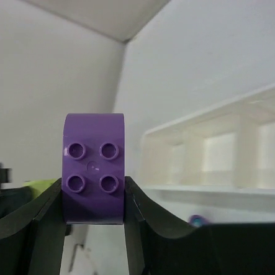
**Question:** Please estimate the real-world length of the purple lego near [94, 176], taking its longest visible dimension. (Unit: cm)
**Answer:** approximately 5.8 centimetres

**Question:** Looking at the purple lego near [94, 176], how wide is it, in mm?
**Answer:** approximately 31 millimetres

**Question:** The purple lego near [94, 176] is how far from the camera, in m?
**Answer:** approximately 0.122 metres

